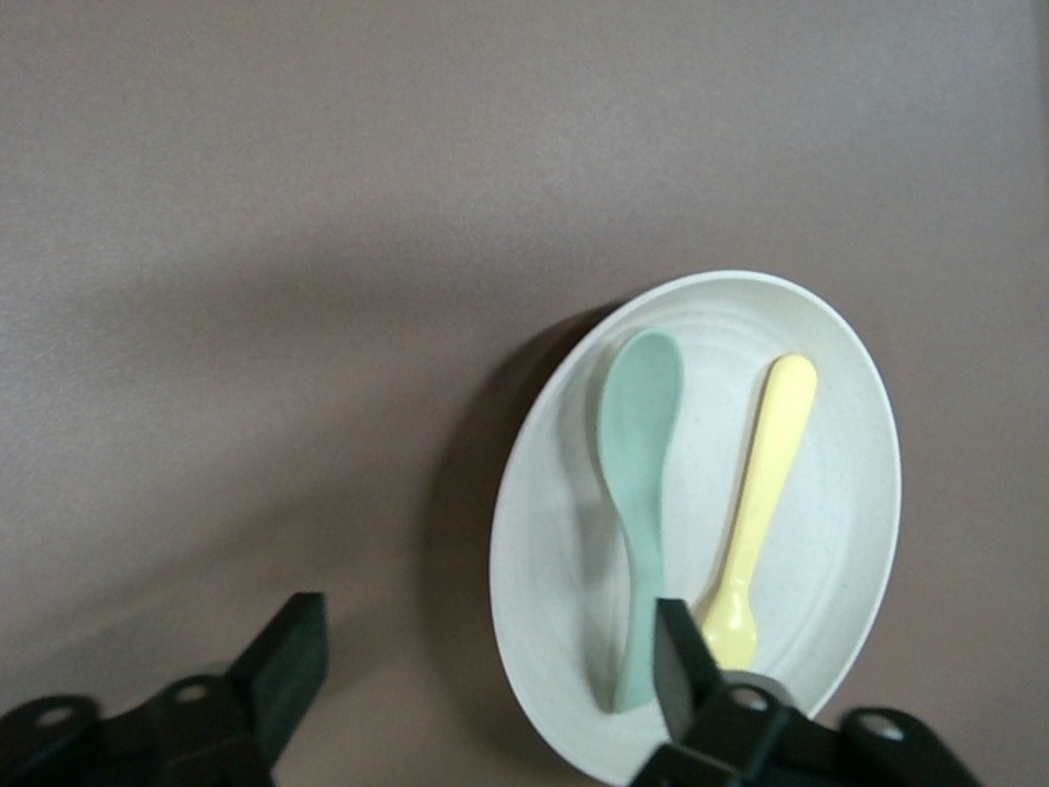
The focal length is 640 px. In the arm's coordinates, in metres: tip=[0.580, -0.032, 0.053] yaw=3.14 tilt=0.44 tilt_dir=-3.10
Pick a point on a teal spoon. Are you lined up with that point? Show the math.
Teal spoon: at (640, 402)
Where the gripper would land: (424, 572)
Error right in the image ~ 0.074 m
Error up in the image ~ 0.056 m
Image right, in the arm's axes = (cos(yaw), sin(yaw)) = (cos(3.14), sin(3.14)) = (-1.000, 0.002)
Image up, in the arm's axes = (-sin(yaw), cos(yaw)) = (-0.002, -1.000)
Move = error right * image right + error up * image up = 0.074 * (-1.000, 0.002) + 0.056 * (-0.002, -1.000) = (-0.074, -0.056) m
New position = tip + move = (0.580, -0.032) + (-0.074, -0.056) = (0.506, -0.088) m
Length of the move = sqrt((-0.074)**2 + (-0.056)**2) = 0.093 m
Lined up (within 0.02 m)? 0.093 >= 0.02, so no
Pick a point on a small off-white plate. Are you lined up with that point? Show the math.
Small off-white plate: at (559, 556)
Where the gripper would land: (424, 572)
Error right in the image ~ 0.050 m
Error up in the image ~ -0.002 m
Image right, in the arm's axes = (cos(yaw), sin(yaw)) = (cos(3.14), sin(3.14)) = (-1.000, 0.002)
Image up, in the arm's axes = (-sin(yaw), cos(yaw)) = (-0.002, -1.000)
Move = error right * image right + error up * image up = 0.050 * (-1.000, 0.002) + (-0.002) * (-0.002, -1.000) = (-0.050, 0.002) m
New position = tip + move = (0.580, -0.032) + (-0.050, 0.002) = (0.530, -0.030) m
Length of the move = sqrt((-0.050)**2 + 0.002**2) = 0.050 m
Lined up (within 0.02 m)? 0.050 >= 0.02, so no
